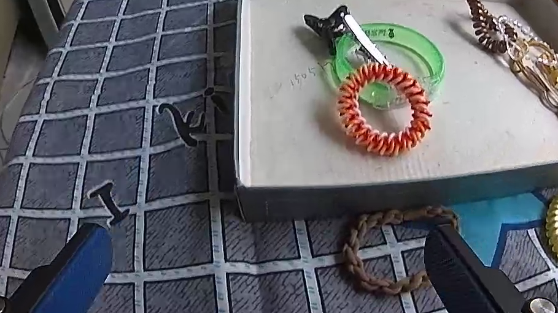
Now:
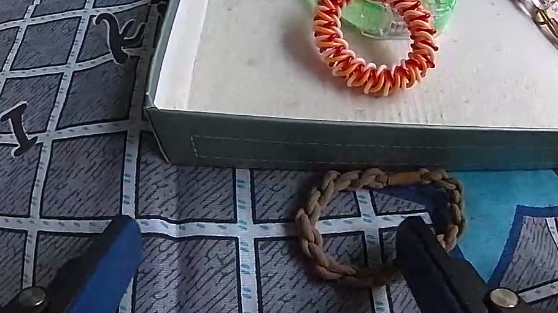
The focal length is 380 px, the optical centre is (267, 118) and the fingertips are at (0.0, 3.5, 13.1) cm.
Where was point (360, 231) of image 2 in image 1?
[388, 254]
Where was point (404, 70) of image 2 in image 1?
[408, 135]
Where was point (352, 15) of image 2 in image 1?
[365, 94]
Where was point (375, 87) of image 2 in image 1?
[388, 151]
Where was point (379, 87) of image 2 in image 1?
[391, 150]
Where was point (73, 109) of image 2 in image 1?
[158, 185]
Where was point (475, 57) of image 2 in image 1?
[463, 112]
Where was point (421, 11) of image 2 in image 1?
[418, 88]
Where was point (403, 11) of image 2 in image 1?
[404, 89]
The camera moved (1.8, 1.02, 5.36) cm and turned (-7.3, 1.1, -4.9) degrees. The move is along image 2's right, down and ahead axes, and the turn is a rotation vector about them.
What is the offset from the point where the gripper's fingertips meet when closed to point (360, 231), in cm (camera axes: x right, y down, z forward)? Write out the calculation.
Match in image 1: (388, 254)
Lens distortion: too large to triangulate
Depth by eye ≈ 12.3 cm
Right of the camera ≈ 3.2 cm
Down from the camera ≈ 3.9 cm
From the fingertips = (right, down, depth) − fingertips = (3.2, 3.9, 12.3) − (0.0, 3.5, 13.1) = (3.2, 0.4, -0.8) cm
If I closed now, would that point be between the fingertips? maybe
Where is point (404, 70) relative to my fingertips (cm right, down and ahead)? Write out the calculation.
Match in image 1: (408, 135)
Lens distortion: too large to triangulate
Depth by eye ≈ 14.5 cm
Right of the camera ≈ 5.5 cm
Down from the camera ≈ -1.9 cm
From the fingertips = (right, down, depth) − fingertips = (5.5, -1.9, 14.5) − (0.0, 3.5, 13.1) = (5.5, -5.4, 1.4) cm
If I closed now, would that point be between the fingertips? no
